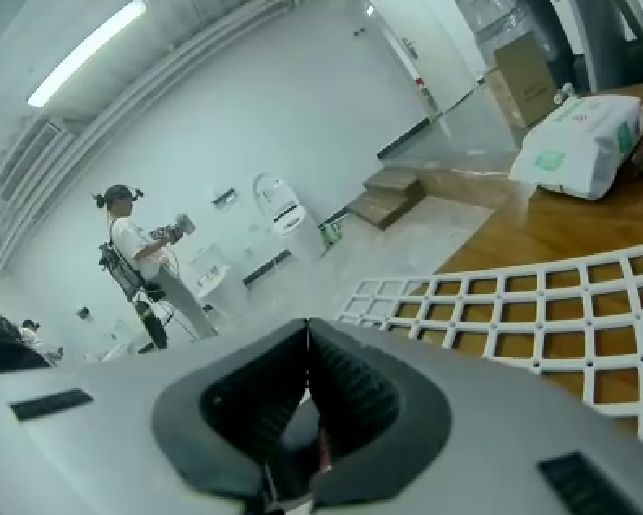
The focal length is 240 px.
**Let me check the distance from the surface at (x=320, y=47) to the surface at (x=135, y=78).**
230.0 cm

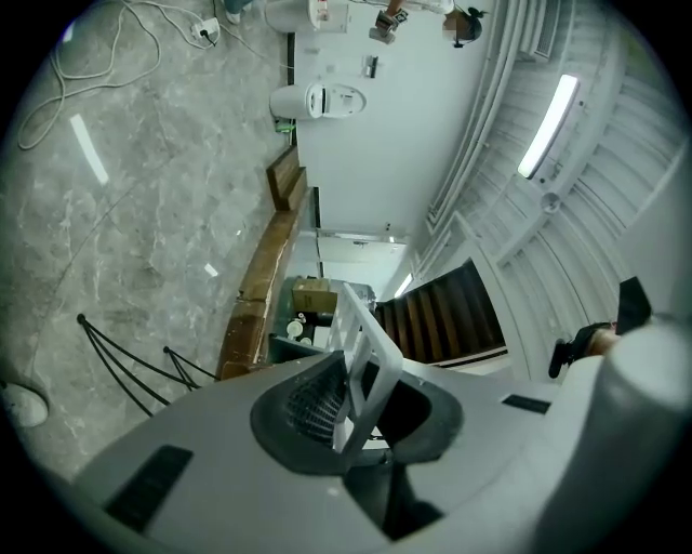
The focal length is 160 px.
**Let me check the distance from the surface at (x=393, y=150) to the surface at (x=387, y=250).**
215.3 cm

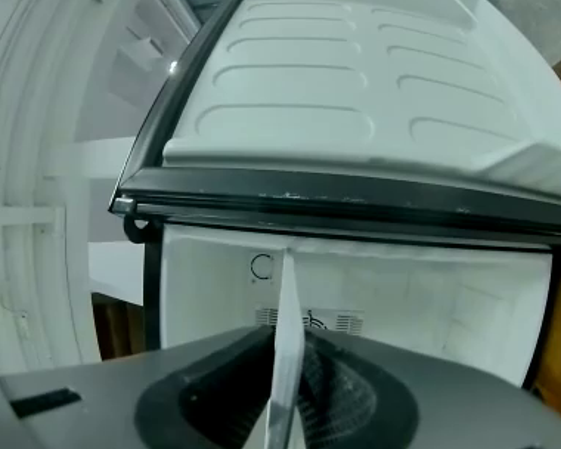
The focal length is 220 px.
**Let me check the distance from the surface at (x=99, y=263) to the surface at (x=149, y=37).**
578.2 cm

